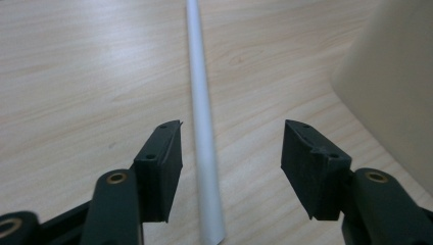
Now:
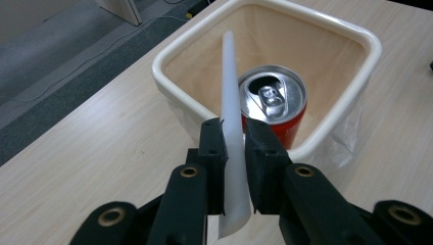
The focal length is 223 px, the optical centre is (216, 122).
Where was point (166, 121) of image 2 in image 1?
[286, 37]
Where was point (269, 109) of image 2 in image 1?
out of view
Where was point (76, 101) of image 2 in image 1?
hidden
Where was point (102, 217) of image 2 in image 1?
on the gripper
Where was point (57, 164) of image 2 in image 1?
[101, 26]
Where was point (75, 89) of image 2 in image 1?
hidden
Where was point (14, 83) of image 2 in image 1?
out of view
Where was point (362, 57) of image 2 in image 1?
out of view
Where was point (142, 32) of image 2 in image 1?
out of view
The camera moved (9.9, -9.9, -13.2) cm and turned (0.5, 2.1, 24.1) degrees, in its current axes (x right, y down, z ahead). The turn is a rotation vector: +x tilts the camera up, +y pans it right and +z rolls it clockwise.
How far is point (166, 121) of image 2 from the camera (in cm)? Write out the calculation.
Match in image 1: (286, 37)
Lens distortion: small
Corrected for the turn = (286, 37) rotated by (-0.5, -2.1, -24.1) degrees = (237, 21)
Shift in y = 21 - 121 = -100 px
Pixels from centre = 21 - 122 = -101 px
Depth = (focal length * move down - pixels from centre * move ahead) / shift = (223 * (-9.9) - (-101) * (-13.2)) / (-100) = (-2207.7 - 1333.2) / (-100) = -3540.9 / (-100) = 35.4 cm
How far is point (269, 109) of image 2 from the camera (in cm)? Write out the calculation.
Match in image 1: out of view, so can't triangulate
Depth ~ 16.0 cm
